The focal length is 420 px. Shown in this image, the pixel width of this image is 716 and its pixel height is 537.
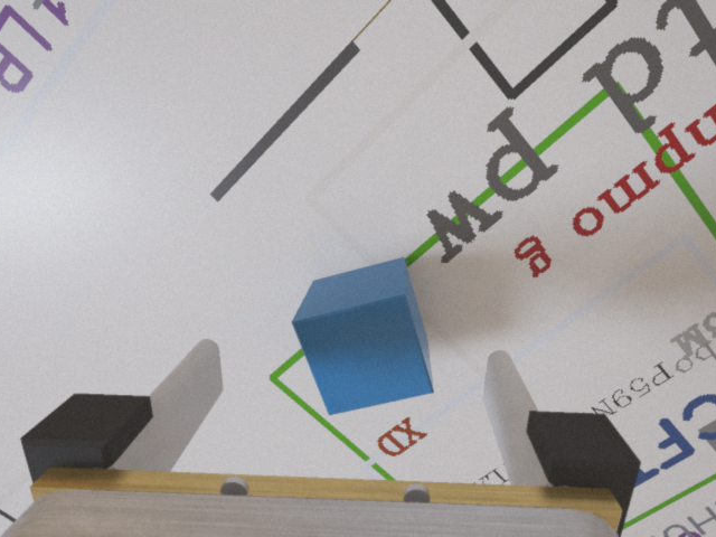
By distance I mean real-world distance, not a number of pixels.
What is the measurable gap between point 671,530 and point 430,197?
231mm

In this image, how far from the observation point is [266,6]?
0.509ft

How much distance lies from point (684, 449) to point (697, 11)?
0.649 feet

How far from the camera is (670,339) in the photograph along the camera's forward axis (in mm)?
184

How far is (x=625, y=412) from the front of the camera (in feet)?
0.652

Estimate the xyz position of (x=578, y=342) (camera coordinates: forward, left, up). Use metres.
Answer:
(0.189, -0.102, -0.034)

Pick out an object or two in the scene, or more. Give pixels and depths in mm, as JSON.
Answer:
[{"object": "cube", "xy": [365, 338], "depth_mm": 150}]

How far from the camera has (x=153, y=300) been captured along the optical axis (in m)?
0.201

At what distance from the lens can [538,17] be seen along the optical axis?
147mm

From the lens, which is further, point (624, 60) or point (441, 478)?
point (441, 478)

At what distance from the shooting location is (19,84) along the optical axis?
174 millimetres

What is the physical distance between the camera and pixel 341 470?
22.7 centimetres

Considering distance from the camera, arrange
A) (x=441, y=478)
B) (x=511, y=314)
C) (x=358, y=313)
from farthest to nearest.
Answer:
(x=441, y=478), (x=511, y=314), (x=358, y=313)

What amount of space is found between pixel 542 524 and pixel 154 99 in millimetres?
185

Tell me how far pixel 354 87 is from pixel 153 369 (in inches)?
6.42

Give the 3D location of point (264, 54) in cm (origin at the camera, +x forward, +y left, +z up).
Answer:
(16.1, 3.5, 8.0)

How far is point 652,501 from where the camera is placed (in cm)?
21.6

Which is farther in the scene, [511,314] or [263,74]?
[511,314]
